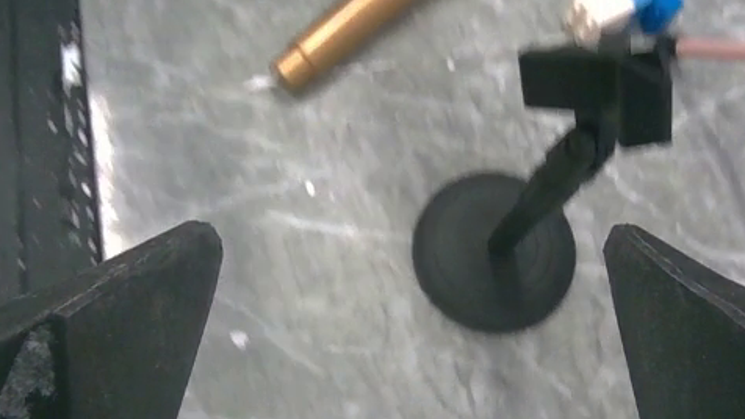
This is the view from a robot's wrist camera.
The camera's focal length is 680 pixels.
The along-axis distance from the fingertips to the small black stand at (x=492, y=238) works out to 0.156 m.
